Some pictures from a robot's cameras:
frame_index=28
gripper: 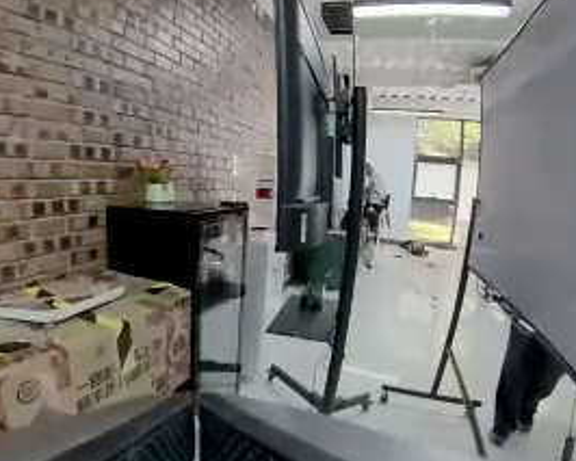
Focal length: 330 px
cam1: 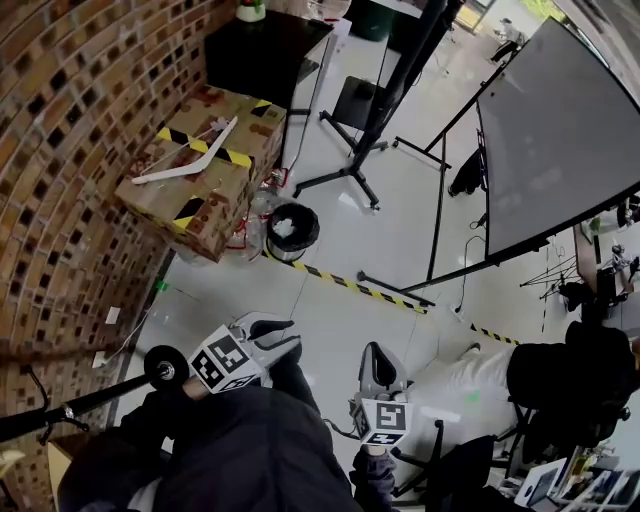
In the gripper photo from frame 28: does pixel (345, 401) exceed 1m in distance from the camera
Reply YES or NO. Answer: YES
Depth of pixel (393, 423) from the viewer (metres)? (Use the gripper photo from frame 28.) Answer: The image puts pixel (393, 423) at a depth of 1.6m.
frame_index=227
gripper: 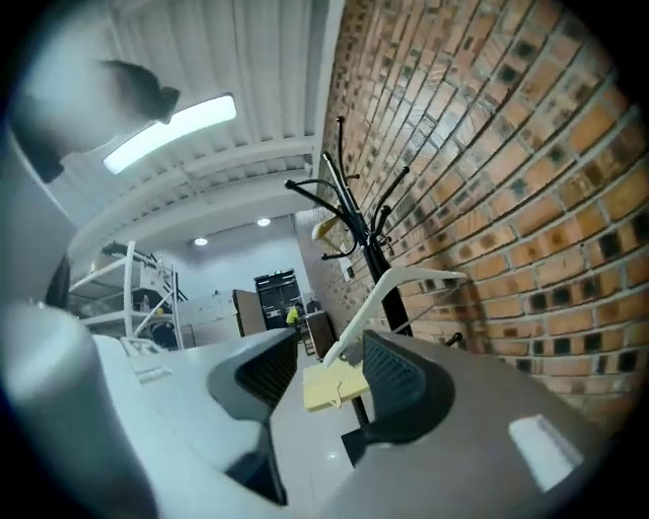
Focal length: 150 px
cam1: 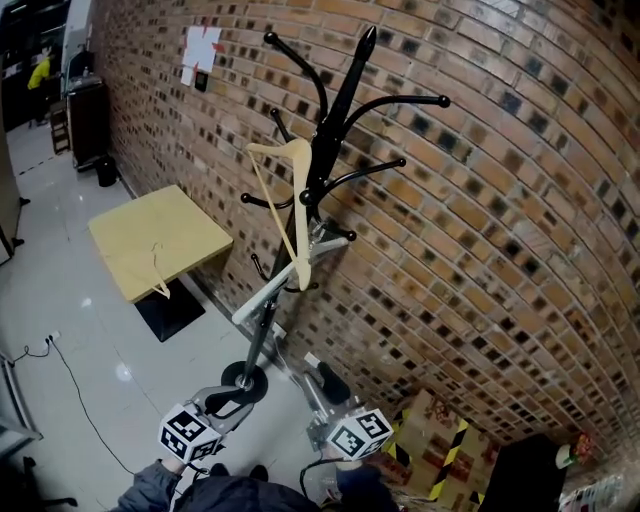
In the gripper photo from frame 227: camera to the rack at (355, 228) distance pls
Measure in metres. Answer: The camera is separated from the rack at (355, 228) by 0.4m.
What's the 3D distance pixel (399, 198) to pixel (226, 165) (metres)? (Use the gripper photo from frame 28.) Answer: Measured point to point, pixel (399, 198) and pixel (226, 165) are 3.9m apart.
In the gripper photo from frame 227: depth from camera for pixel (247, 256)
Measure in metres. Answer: The distance from the camera to pixel (247, 256) comes out to 4.9m.
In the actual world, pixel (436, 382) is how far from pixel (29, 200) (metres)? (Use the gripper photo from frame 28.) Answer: The segment joining pixel (436, 382) and pixel (29, 200) has a length of 2.0m.
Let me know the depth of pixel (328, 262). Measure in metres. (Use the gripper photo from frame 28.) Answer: The camera sees pixel (328, 262) at a depth of 3.5m.
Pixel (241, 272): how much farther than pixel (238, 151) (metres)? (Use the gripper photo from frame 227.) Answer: The additional distance from the camera to pixel (241, 272), beyond pixel (238, 151), is 3.5m.
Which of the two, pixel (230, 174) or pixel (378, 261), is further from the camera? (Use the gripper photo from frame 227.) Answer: Comparing how far pixel (230, 174) and pixel (378, 261) are from the camera, the farther is pixel (230, 174).
